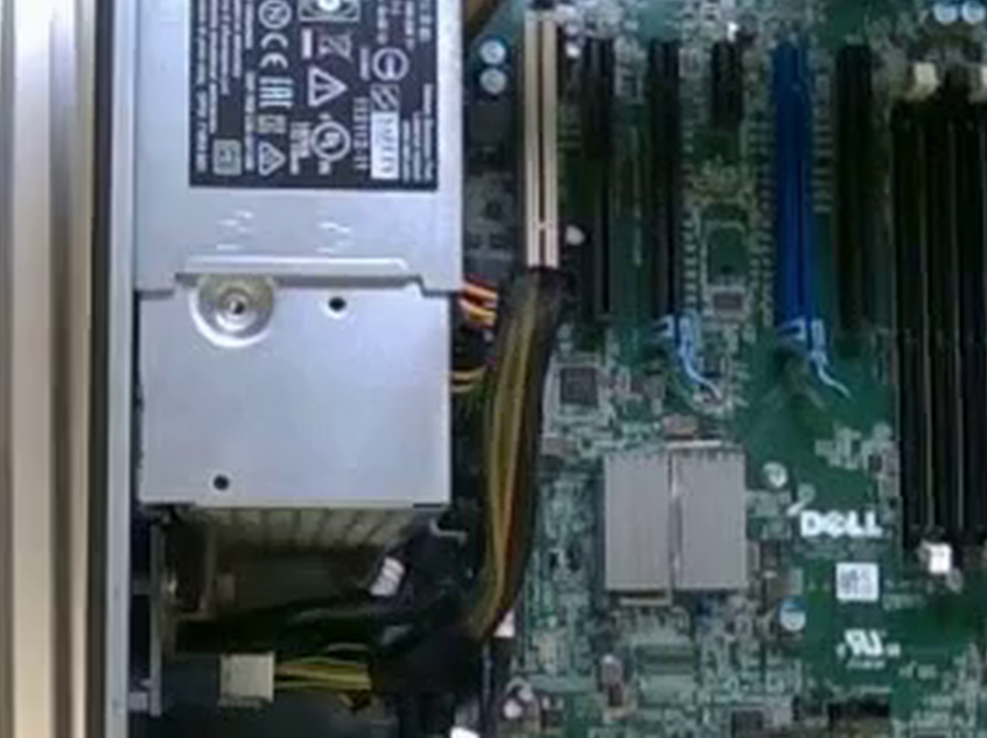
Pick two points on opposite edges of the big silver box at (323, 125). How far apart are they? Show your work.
Physical span ≈ 6.8 cm
Edges: (120, 125), (456, 125)
Span in pixels = 456 − 120 = 336 px
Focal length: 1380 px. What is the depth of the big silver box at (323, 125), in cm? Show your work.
Distance = focal length × physical span / span in pixels = 1380 × 6.8 / 336 = 27.9 cm
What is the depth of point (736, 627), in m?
0.43
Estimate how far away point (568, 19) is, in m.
0.44
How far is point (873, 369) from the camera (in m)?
0.44
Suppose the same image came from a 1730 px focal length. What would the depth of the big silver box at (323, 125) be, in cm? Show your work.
Distance = focal length × physical span / span in pixels = 1730 × 6.8 / 336 = 35.0 cm
